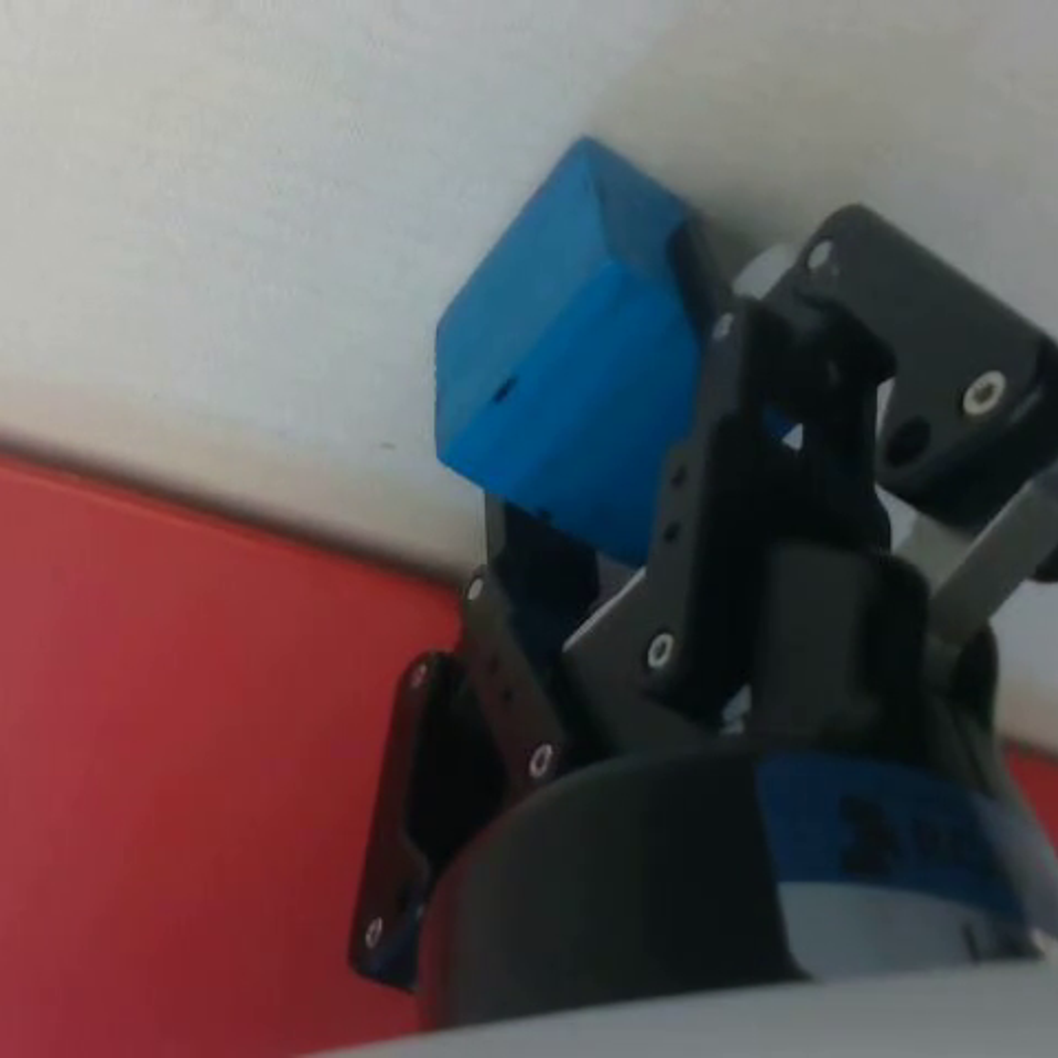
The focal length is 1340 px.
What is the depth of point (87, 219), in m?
0.258
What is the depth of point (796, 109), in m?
0.252
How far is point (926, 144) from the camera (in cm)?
25.7
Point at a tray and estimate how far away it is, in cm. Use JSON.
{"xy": [65, 730], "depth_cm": 34.1}
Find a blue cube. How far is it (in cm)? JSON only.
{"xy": [583, 378], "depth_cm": 21.9}
